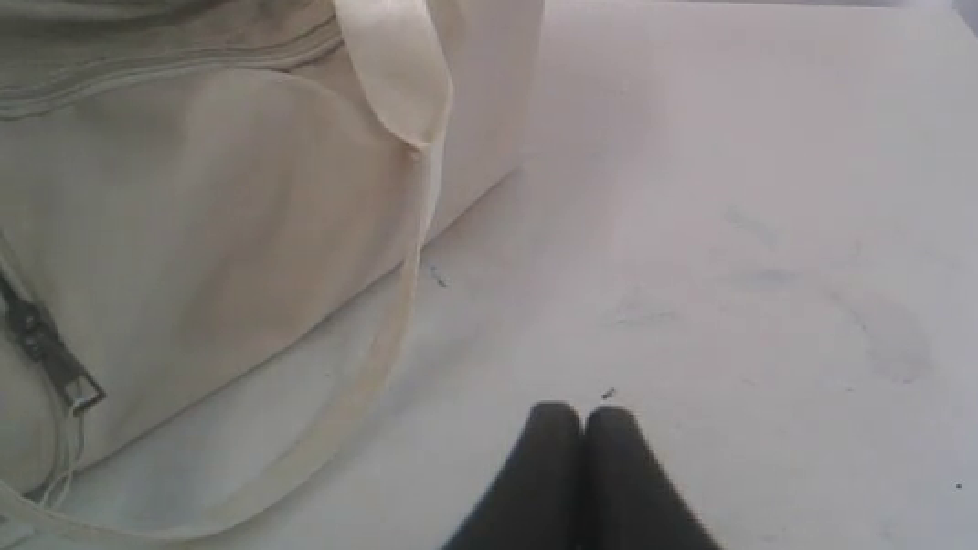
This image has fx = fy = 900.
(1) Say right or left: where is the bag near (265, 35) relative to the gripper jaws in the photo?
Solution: left
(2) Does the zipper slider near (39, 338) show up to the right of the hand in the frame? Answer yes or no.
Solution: no
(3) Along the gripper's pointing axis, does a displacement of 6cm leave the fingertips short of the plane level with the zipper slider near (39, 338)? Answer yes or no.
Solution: yes
